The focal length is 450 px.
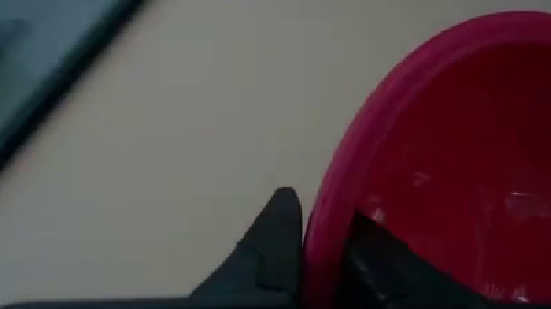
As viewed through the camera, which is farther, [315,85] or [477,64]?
[315,85]

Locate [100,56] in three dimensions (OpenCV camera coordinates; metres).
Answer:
(-0.161, -0.090, 0.405)

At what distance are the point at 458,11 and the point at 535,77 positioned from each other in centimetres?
18.7

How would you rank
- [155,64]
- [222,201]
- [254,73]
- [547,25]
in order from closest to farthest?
[547,25] → [222,201] → [254,73] → [155,64]

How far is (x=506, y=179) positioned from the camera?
0.416 feet

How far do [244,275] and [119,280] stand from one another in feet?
0.740

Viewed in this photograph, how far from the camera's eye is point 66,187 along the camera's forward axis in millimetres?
328

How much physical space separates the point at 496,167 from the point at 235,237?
0.159 meters

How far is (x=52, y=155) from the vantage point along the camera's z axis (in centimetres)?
35.5

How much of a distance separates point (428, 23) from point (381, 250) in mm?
245

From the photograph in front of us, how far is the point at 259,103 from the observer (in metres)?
0.300

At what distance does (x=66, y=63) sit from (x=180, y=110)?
0.477 ft

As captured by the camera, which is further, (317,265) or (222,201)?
(222,201)

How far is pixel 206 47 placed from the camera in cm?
35.6

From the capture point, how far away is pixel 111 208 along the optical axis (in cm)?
30.0

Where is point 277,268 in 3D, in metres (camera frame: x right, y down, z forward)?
(0.000, 0.017, 0.068)

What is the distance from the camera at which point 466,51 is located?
0.097m

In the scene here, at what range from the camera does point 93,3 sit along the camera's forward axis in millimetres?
2199

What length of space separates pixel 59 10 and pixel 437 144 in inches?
101.30

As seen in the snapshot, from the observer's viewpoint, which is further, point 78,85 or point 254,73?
point 78,85

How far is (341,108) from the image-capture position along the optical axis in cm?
27.2

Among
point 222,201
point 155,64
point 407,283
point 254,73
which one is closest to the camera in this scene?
point 407,283

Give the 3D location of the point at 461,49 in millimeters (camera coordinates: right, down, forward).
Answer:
(41, -23, 96)
